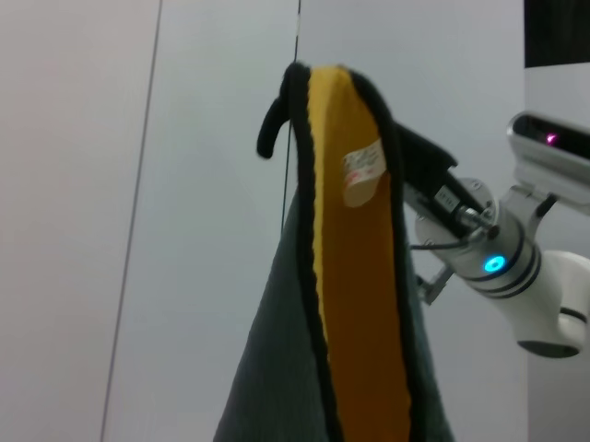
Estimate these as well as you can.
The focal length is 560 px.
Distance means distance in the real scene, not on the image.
straight-line distance the spot at pixel x=115, y=288 to the spot at pixel x=196, y=327: 0.168 metres.
more distant of the spot at pixel x=466, y=141 / the spot at pixel x=196, y=327: The spot at pixel x=466, y=141.
relative depth the spot at pixel x=437, y=76 wrt the spot at pixel x=113, y=372: 0.373 metres.
